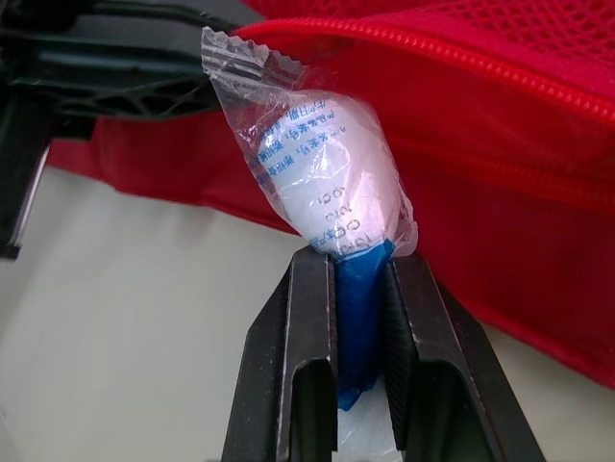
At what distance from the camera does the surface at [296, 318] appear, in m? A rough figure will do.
Depth: 0.06 m.

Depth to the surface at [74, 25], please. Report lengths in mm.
Close to 96 mm.

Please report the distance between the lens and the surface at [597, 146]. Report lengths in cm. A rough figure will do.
Close to 8 cm.

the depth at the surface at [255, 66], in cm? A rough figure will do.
About 8 cm from the camera.

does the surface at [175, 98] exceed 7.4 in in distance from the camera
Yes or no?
no

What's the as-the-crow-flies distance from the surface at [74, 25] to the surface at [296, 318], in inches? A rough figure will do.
The distance is about 4 in.

